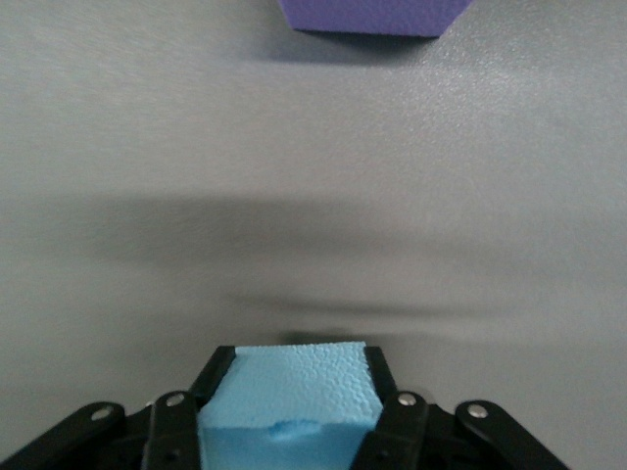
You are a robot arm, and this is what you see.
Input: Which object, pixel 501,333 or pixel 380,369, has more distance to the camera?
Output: pixel 501,333
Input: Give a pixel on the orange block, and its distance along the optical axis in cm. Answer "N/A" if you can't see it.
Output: N/A
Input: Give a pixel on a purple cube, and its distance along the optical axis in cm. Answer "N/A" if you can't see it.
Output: 372,17, 13.4 centimeters
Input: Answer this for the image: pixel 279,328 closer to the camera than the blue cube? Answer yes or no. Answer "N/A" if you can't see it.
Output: no
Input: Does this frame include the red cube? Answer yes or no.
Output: no
